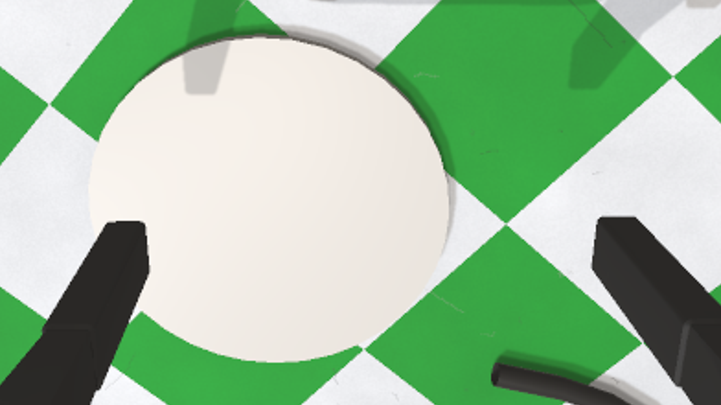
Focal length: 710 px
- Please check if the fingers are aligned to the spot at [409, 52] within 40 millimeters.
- yes
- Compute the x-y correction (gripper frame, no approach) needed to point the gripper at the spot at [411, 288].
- right by 17 millimeters, down by 44 millimeters
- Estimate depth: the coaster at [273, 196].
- 195 millimeters
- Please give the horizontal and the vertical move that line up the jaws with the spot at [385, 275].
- right by 10 millimeters, down by 40 millimeters
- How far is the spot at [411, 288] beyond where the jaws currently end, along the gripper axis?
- 56 millimeters
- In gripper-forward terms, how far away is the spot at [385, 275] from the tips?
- 56 millimeters
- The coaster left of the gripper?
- yes
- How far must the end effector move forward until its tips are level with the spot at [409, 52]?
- 58 millimeters
